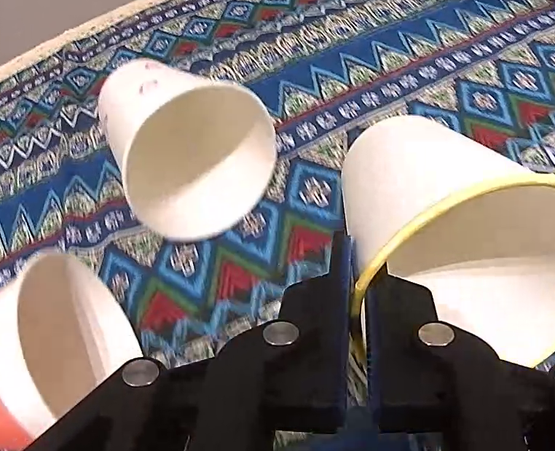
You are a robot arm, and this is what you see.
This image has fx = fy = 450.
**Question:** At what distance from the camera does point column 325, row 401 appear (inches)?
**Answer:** 3.0

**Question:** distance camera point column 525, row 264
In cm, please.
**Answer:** 13.3

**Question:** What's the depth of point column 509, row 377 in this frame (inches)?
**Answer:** 2.7

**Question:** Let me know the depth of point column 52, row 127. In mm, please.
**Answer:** 305

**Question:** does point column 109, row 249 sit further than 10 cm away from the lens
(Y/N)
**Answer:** Y.

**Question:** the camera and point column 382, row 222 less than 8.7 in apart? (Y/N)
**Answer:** Y.

